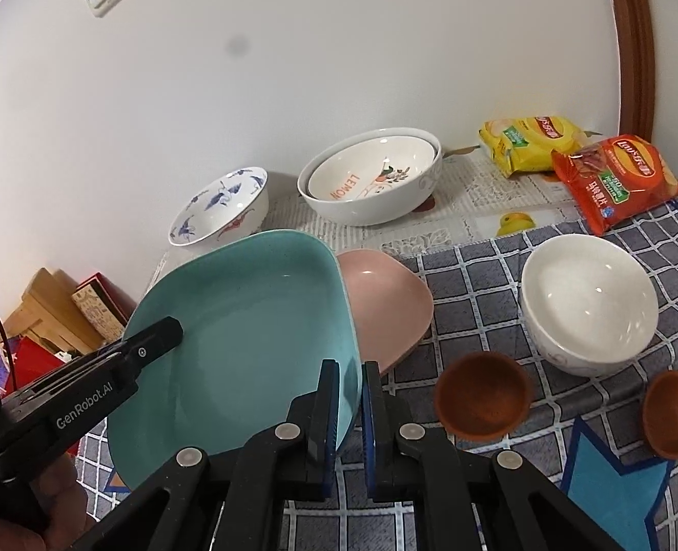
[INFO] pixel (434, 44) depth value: 36 centimetres.
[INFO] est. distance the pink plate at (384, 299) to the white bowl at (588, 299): 20 centimetres.
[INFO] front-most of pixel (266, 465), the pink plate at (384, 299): Pixel (266, 465).
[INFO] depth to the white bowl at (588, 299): 21 centimetres.
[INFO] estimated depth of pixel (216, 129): 46 centimetres.
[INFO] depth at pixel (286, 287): 18 centimetres.
